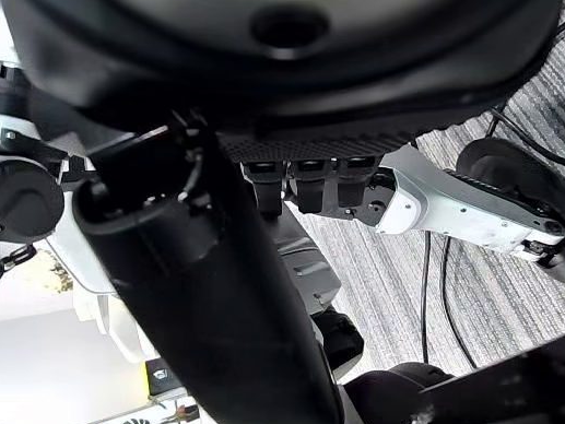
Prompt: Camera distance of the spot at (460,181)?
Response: approx. 35.0 centimetres

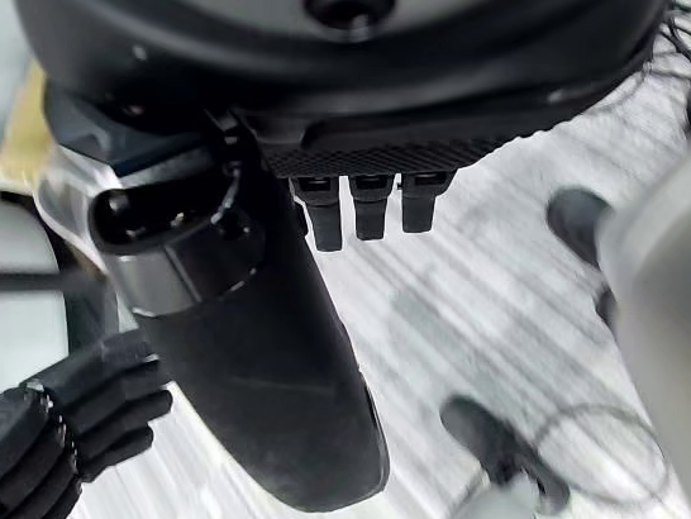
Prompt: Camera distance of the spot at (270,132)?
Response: approx. 6.4 centimetres

